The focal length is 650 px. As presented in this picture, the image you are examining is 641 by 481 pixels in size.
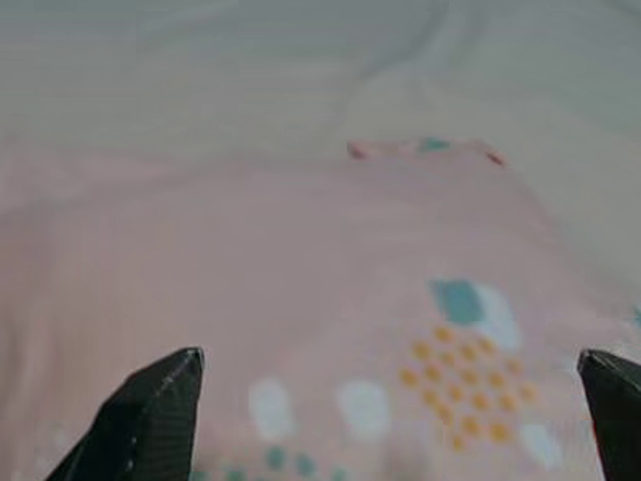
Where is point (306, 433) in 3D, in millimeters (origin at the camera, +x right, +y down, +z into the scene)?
(-5, 74, 242)

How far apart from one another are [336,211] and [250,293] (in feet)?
0.239

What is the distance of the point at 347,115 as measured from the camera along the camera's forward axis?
2.100 feet

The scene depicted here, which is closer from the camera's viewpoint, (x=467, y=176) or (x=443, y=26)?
(x=467, y=176)

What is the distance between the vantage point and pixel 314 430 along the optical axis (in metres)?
0.243

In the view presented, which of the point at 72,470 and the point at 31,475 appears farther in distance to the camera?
the point at 31,475

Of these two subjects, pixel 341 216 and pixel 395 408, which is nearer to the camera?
pixel 395 408

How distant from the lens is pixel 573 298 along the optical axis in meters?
0.323

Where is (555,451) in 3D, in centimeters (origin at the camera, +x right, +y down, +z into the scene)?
(9.3, 8.4, 24.8)

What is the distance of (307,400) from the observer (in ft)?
0.826

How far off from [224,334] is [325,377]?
0.157 feet

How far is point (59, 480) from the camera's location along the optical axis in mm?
76

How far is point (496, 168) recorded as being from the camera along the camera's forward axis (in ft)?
1.388

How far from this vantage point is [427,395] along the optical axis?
0.257 m

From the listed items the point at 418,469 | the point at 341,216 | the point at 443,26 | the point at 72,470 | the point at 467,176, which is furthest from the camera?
the point at 443,26

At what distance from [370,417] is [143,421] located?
0.574 ft

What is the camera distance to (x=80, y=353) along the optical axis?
0.280 m

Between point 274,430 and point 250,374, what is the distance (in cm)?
2.7

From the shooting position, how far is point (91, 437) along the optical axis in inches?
3.21

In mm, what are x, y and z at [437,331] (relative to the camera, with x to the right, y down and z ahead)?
(52, 40, 282)

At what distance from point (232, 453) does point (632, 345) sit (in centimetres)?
19.6

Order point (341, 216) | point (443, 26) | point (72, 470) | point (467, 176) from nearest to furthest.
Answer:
point (72, 470), point (341, 216), point (467, 176), point (443, 26)

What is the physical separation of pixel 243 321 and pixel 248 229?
2.32 inches
